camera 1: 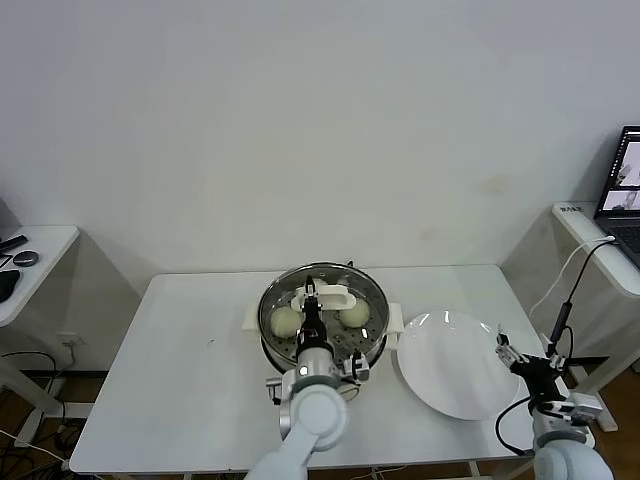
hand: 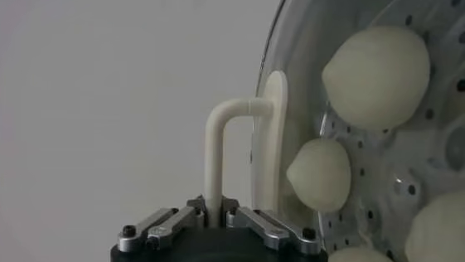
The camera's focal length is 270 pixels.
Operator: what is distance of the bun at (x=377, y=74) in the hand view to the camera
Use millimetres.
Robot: About 173 mm.
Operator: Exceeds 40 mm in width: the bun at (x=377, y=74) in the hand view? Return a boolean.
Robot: True
